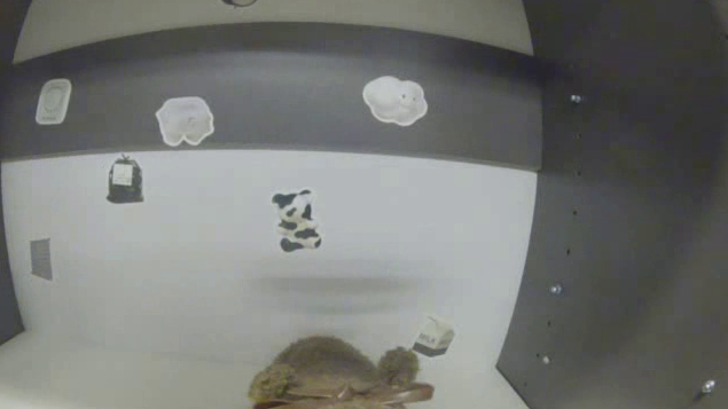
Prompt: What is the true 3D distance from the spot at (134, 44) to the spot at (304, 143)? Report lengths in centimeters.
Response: 17.7 cm

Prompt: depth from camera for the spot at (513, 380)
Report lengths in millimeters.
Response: It's roughly 274 mm from the lens.

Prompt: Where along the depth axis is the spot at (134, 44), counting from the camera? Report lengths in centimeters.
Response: Estimated at 23.6 cm.

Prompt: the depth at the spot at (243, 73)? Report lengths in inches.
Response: It's roughly 10.0 in from the lens.

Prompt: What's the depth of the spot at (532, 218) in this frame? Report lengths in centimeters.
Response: Approximately 29.7 cm.

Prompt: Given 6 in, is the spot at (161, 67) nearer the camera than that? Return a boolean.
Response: false

